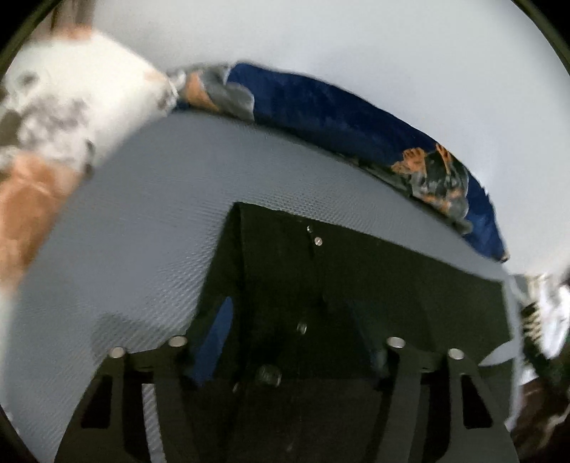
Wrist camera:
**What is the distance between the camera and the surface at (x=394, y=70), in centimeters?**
Roughly 27.6 cm from the viewpoint.

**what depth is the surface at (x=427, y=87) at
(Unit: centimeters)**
Estimated at 28.0 cm.

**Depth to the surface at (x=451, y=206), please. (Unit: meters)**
It's 0.365 m away.

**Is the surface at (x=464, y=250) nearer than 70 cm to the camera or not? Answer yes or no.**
Yes

